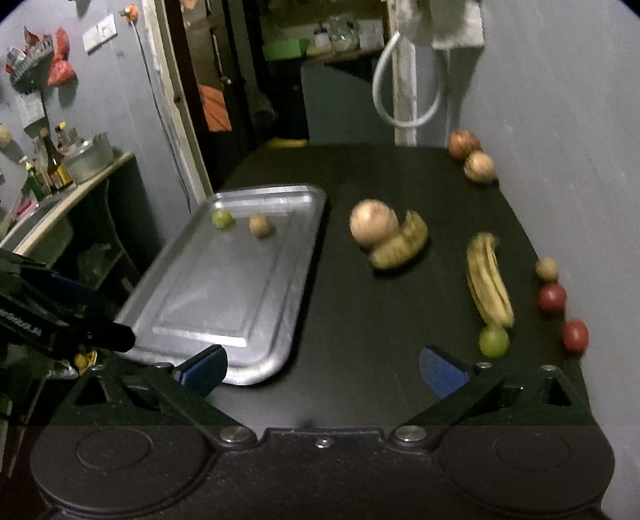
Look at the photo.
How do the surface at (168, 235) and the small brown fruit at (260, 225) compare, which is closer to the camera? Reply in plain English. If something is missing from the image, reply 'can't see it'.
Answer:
Checking the surface at (168, 235) against the small brown fruit at (260, 225), the one with less depth is the small brown fruit at (260, 225).
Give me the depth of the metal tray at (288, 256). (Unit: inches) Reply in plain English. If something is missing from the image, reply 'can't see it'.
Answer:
The depth at the metal tray at (288, 256) is 13.3 inches.
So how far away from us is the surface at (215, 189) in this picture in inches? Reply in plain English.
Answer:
From the viewpoint of this photo, the surface at (215, 189) is 42.6 inches away.
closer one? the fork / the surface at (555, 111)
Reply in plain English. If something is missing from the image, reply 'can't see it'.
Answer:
can't see it
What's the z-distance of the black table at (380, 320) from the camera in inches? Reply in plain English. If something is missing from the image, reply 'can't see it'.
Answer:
From the lens, the black table at (380, 320) is about 10.4 inches away.
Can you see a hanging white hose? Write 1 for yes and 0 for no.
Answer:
1
